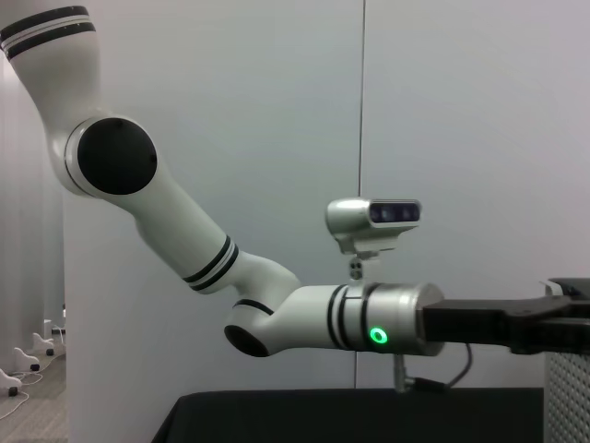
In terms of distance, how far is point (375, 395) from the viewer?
0.73 metres

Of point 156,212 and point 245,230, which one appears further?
point 245,230

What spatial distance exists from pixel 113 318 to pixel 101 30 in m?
0.37

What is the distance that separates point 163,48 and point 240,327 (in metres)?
0.41

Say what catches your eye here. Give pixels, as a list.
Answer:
- stand (357, 269)

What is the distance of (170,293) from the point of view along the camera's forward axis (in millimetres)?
748

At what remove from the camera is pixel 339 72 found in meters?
0.75

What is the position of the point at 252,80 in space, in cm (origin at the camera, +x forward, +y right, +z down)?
(74.6, -6.5, -19.0)

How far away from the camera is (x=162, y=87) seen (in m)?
0.74

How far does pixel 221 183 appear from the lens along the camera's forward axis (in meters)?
0.75

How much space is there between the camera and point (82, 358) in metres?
0.74

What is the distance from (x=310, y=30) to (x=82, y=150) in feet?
1.39

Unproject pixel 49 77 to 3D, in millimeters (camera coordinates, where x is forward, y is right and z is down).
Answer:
(415, -185, -106)

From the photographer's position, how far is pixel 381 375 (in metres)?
0.79

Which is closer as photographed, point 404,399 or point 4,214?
point 404,399

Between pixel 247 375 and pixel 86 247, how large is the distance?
0.27 m

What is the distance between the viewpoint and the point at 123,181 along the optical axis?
1.418 feet

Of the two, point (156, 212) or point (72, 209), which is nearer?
point (156, 212)
